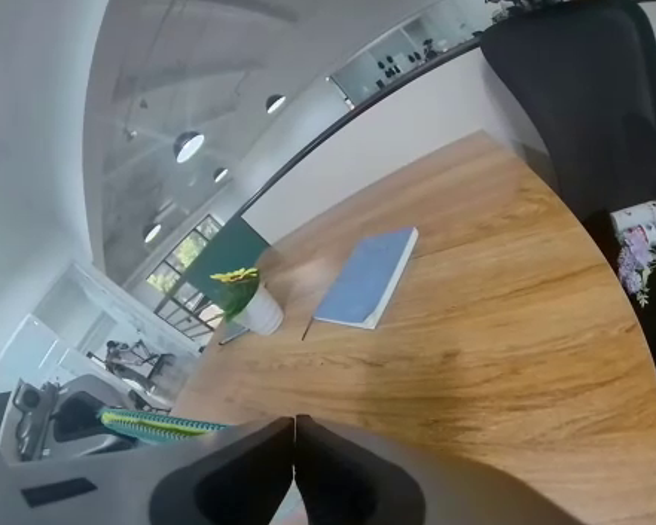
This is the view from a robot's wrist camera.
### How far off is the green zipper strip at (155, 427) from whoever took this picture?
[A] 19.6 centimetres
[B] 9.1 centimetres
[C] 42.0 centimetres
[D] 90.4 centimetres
[B]

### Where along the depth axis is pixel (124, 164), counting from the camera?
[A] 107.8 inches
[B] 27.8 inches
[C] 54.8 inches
[A]

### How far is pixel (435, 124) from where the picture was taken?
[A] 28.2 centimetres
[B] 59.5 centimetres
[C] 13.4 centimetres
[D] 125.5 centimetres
[B]

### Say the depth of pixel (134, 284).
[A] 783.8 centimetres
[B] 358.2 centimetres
[B]

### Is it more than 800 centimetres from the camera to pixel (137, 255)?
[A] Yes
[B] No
[B]

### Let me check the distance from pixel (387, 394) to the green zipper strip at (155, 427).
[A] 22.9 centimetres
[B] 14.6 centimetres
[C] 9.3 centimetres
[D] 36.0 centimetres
[A]

